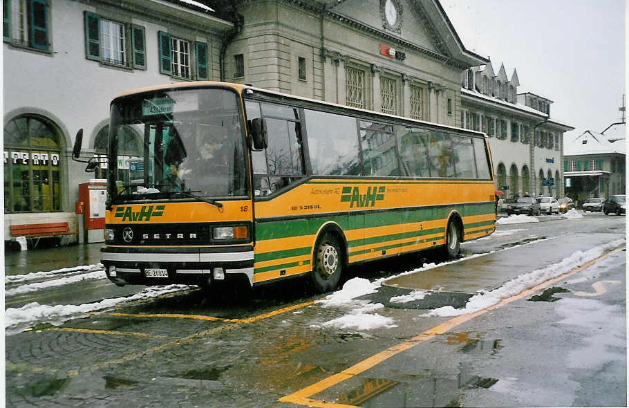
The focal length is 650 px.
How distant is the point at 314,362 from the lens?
19.0 feet

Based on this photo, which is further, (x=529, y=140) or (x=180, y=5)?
(x=529, y=140)

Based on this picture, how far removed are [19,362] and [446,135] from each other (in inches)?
434

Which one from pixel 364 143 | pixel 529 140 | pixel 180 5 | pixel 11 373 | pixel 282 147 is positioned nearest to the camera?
pixel 11 373

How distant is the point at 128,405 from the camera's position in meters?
4.76

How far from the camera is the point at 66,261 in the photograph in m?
16.2

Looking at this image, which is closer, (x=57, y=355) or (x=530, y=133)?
(x=57, y=355)

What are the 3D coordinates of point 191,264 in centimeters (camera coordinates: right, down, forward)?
(-156, 77, 821)

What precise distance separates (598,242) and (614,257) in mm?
4515

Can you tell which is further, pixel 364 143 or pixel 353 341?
pixel 364 143

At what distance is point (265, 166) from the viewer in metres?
8.83

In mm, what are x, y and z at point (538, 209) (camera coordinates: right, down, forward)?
(16094, 373, 46688)

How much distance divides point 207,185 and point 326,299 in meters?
2.35

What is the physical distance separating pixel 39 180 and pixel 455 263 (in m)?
13.3

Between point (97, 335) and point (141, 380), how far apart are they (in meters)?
2.06

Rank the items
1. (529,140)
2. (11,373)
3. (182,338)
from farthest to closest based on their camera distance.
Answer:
1. (529,140)
2. (182,338)
3. (11,373)

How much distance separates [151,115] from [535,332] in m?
5.62

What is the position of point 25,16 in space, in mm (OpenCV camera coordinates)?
(-8452, -5463, 18953)

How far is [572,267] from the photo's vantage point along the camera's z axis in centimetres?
1216

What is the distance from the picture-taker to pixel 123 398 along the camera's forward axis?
493cm

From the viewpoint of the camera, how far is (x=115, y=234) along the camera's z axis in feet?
29.0

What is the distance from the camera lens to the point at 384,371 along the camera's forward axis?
5430 mm

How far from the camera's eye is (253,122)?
8.30m
